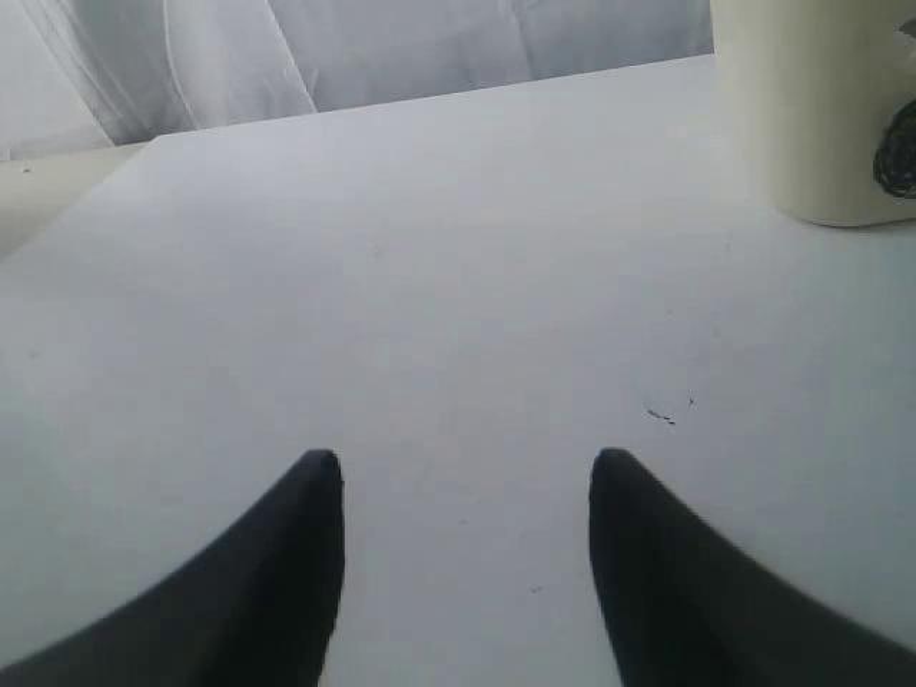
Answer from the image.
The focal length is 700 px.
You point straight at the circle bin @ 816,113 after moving 18.0 cm to the right and 3.9 cm up.
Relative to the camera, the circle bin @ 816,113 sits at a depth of 36.0 cm.
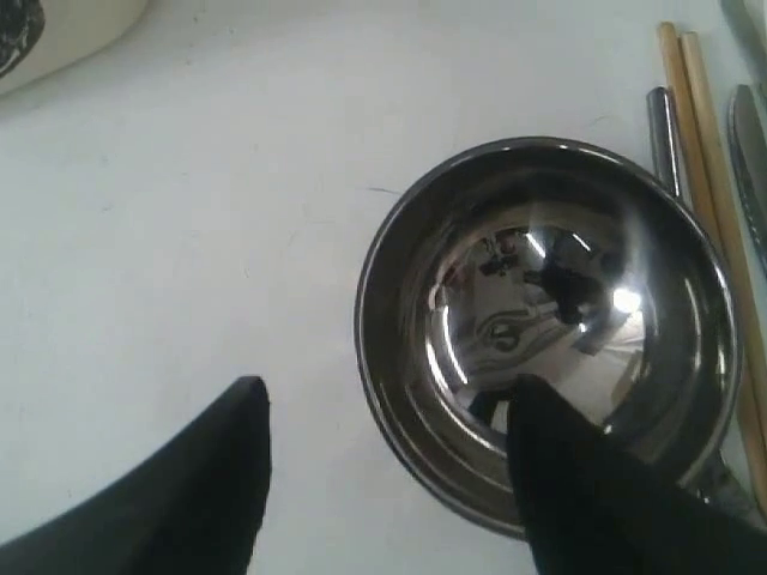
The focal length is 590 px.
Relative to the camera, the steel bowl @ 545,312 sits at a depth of 19.5 cm.
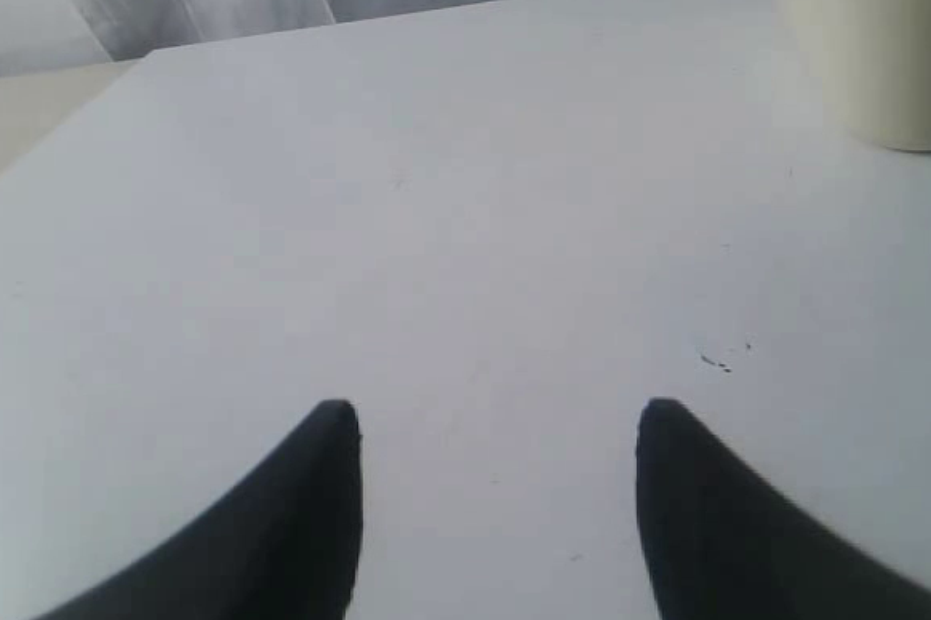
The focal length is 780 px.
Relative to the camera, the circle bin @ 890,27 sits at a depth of 35.6 cm.
